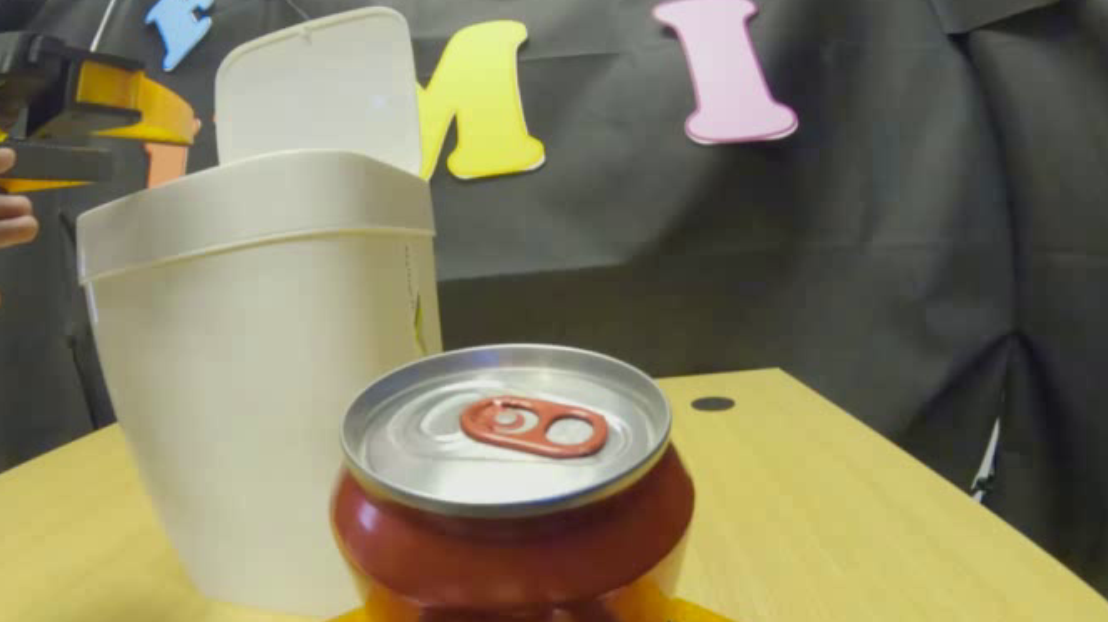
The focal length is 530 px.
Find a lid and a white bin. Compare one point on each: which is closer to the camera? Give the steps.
Lid: at (499, 429), depth ≈ 8.7 cm
White bin: at (262, 262), depth ≈ 22.6 cm
Comparison: 8.7 < 22.6
Closer to the camera: lid
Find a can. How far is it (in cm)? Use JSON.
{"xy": [514, 496], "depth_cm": 7.1}
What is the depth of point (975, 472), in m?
0.646
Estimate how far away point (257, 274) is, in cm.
22.7
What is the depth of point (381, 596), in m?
0.079
